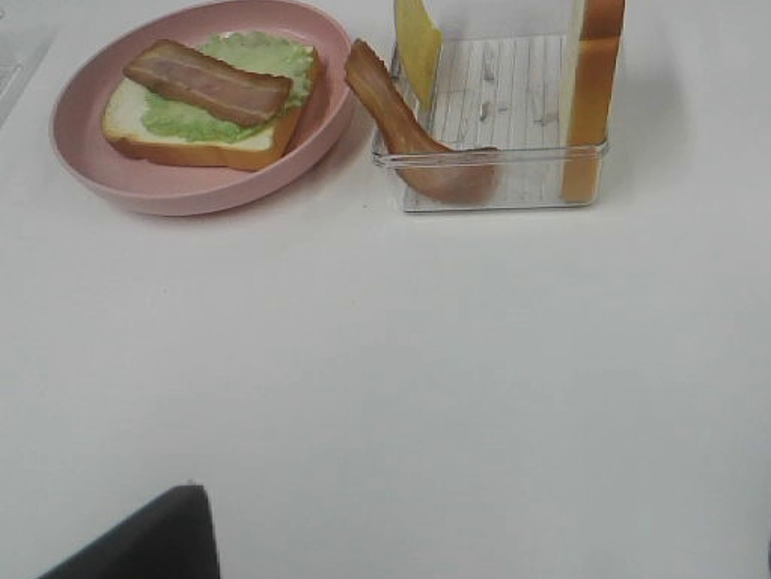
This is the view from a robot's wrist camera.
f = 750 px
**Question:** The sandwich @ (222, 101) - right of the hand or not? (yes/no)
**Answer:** no

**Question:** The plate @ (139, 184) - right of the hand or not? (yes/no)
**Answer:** no

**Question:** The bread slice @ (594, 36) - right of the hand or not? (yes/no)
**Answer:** yes

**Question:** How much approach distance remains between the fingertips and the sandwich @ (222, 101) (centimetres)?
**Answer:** about 41.3 cm

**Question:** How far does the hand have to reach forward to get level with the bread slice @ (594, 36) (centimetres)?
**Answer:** about 28.1 cm

